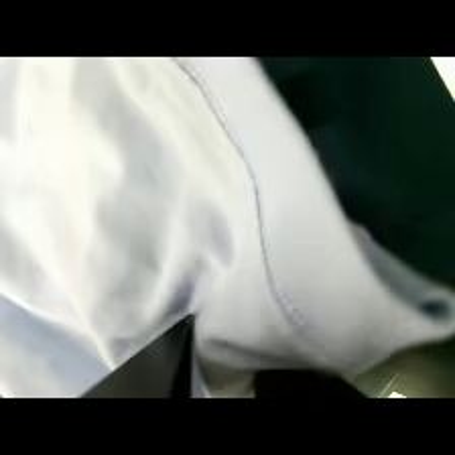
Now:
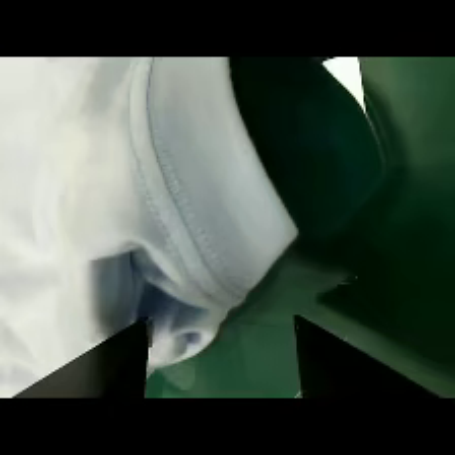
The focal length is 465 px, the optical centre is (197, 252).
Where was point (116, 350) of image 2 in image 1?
on the gripper
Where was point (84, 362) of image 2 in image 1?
on the gripper
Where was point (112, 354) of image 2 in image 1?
on the gripper
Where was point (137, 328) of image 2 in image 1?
on the gripper
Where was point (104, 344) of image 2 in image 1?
on the gripper
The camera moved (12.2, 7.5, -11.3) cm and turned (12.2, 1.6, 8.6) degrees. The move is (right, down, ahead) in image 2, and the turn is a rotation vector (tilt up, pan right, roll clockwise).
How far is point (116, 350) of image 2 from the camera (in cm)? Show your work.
Same point in image 1: it moves with the camera, so can't triangulate
Depth ≈ 13.7 cm
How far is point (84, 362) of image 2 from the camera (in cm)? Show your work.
Same point in image 1: it moves with the camera, so can't triangulate
Depth ≈ 12.8 cm
